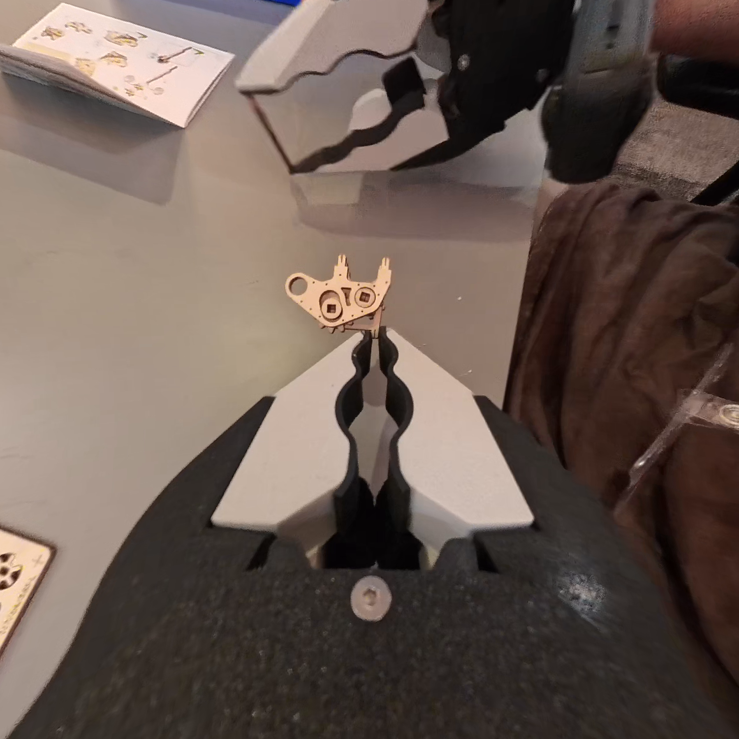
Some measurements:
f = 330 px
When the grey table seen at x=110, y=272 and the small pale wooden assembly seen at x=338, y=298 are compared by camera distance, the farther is the grey table.
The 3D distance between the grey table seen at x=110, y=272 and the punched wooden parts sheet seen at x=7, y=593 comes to 184 mm.
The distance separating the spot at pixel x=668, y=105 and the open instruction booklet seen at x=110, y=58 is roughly 1717 mm.
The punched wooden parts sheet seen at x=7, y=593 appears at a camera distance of 169 mm.
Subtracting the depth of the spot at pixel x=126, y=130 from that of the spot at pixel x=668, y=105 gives 906 mm.
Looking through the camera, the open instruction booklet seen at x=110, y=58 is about 275 mm away.
